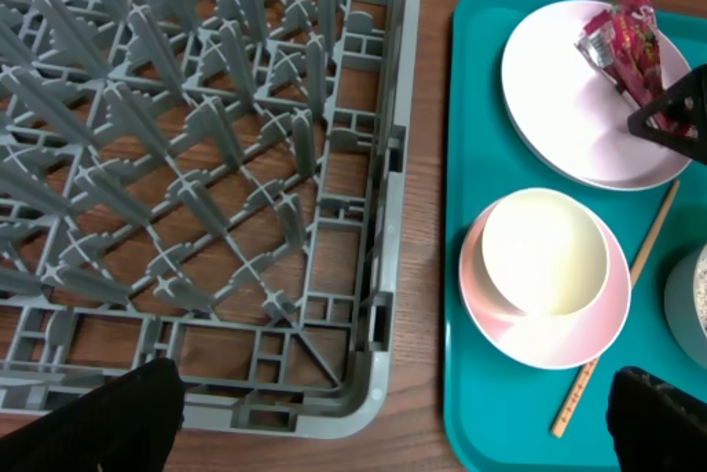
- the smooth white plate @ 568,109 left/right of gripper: right
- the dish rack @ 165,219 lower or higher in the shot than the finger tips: higher
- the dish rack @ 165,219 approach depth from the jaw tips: 8.3in
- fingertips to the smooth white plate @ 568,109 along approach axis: 12.6in
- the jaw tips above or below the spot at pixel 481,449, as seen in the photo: above
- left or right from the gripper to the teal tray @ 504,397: right
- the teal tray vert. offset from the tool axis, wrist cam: down 6.9in
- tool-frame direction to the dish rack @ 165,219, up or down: down
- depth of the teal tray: 12.4in
